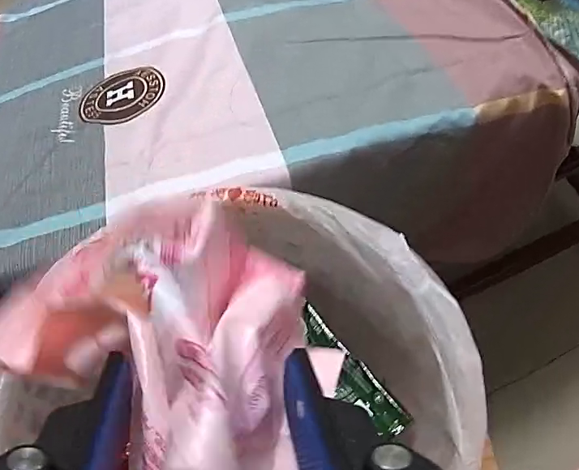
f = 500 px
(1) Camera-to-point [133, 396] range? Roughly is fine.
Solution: 11 centimetres
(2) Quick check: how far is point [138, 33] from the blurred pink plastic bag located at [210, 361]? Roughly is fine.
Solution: 45 centimetres
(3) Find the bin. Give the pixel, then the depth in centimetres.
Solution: [429, 297], 26 centimetres
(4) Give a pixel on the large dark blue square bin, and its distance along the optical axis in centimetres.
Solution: no large dark blue square bin in this image
